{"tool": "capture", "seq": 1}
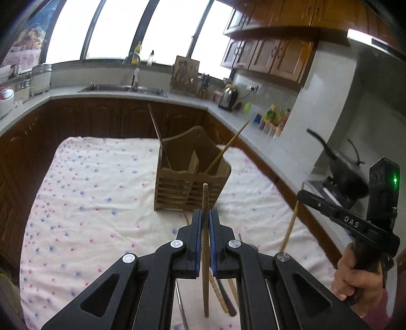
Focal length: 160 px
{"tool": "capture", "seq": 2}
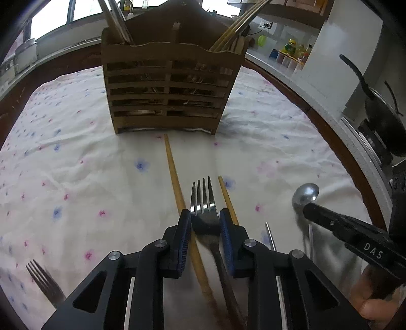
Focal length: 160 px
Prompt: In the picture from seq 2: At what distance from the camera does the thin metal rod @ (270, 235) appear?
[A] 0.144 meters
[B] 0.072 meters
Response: [A]

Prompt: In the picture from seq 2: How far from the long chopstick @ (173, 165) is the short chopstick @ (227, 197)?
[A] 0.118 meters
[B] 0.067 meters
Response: [B]

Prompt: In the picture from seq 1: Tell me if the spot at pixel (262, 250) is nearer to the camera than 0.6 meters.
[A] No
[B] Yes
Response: [B]

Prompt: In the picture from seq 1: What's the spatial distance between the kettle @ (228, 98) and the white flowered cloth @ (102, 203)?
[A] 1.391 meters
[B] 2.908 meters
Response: [A]

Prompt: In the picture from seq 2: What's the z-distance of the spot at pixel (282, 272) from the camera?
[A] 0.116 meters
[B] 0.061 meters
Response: [B]

